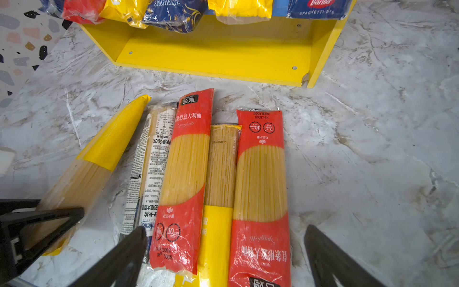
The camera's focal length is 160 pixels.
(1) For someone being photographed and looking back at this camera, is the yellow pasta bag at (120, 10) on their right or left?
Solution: right
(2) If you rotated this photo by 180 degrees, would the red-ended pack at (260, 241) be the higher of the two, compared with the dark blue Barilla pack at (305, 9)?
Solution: yes
